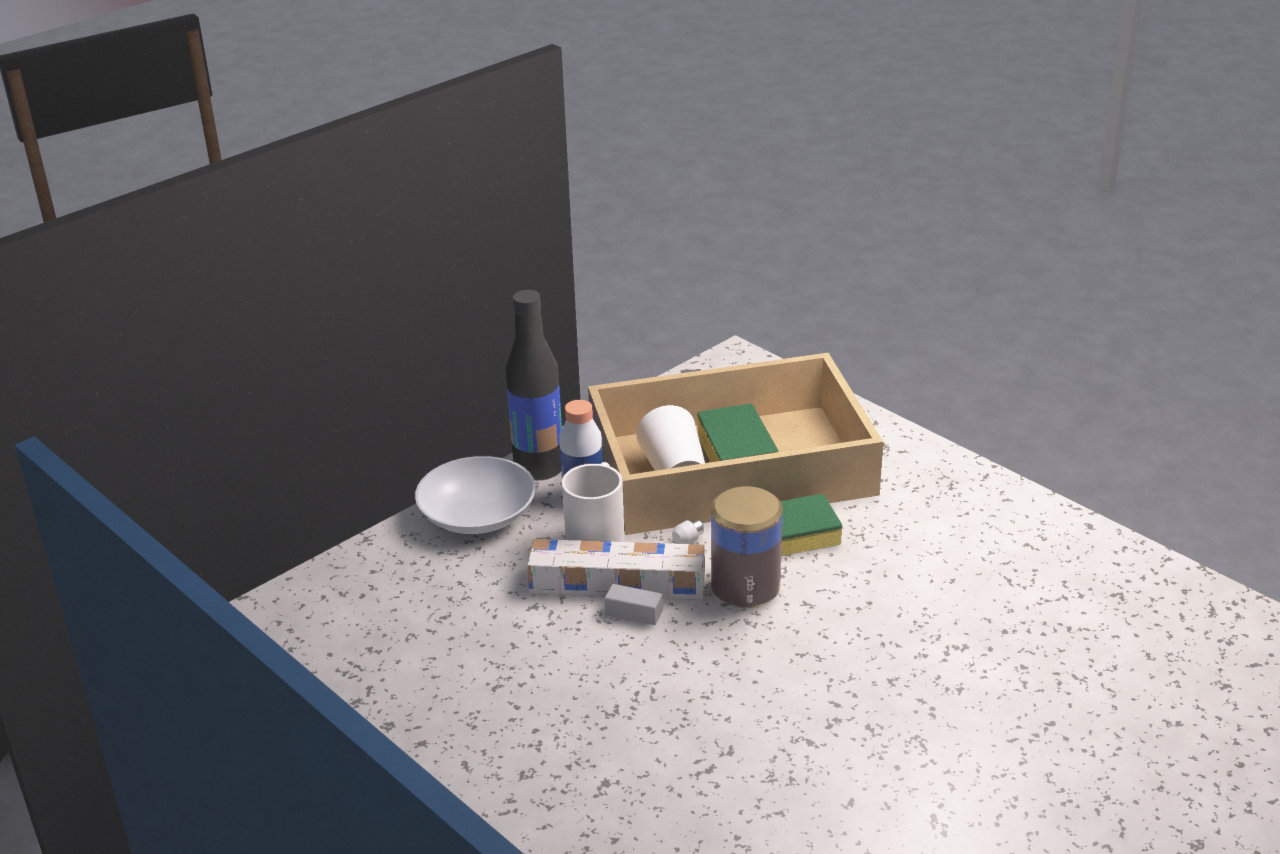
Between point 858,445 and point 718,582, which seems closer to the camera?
point 718,582

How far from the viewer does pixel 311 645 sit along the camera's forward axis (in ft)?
5.583

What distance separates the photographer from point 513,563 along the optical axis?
1.807 meters

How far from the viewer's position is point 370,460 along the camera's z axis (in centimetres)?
230.4

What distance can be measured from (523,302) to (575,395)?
0.739 meters

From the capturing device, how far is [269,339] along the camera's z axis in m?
2.097

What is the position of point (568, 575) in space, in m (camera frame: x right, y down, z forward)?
(-0.076, 0.157, 1.743)

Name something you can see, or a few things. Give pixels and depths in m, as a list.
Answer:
- box [616, 567]: 1.733 m
- mug [593, 503]: 1.754 m

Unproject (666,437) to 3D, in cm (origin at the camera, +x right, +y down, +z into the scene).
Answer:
(3.0, 1.2, 188.5)

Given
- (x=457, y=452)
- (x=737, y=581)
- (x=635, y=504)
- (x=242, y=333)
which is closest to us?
(x=737, y=581)

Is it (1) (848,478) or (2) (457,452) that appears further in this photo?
(2) (457,452)

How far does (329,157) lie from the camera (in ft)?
6.728

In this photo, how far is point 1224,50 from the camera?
17.928ft

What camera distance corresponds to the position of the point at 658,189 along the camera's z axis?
469.3cm

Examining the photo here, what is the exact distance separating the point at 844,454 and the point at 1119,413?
2.014 m

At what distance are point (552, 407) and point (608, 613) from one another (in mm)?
281

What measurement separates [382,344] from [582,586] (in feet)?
2.068

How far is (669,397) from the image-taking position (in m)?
1.988
